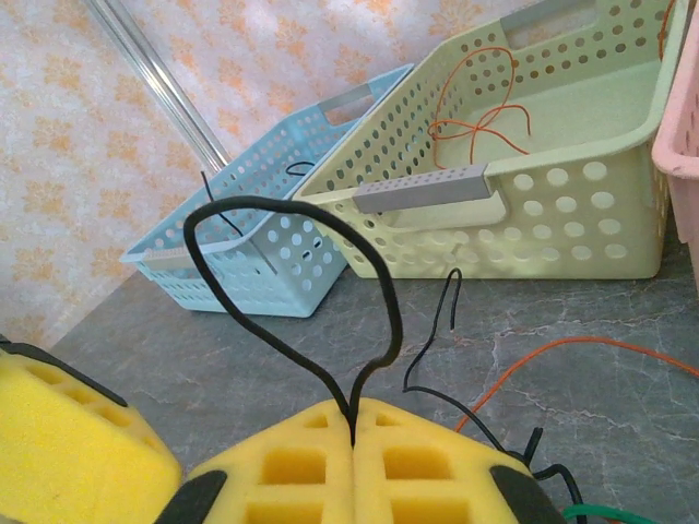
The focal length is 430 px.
Within the camera frame, is the grey handle strip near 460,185 situated up or down from the blue basket near 277,270?
up

Is the grey handle strip narrow enough to fit between fingers that open to 3 centimeters?
yes

in the photo, does the pink basket near 675,150 have to go down or up to get to the blue basket near 277,270?
down

Seen from the wrist camera, is moving the blue basket near 277,270 toward the grey handle strip a move to the right or to the left?
right

Looking at this image, is the blue basket near 277,270 placed to the right or the left of the green basket near 576,207?
left

As the camera sees it, how much left or right, up or down, and forward or back does the pink basket near 675,150 need to travel to get to the green basket near 576,207?
left: 0.9 centimeters, down: 1.4 centimeters, forward: 4.7 centimeters

Does the blue basket near 277,270 have to move farther from or closer to the camera to get to the grey handle strip?
closer

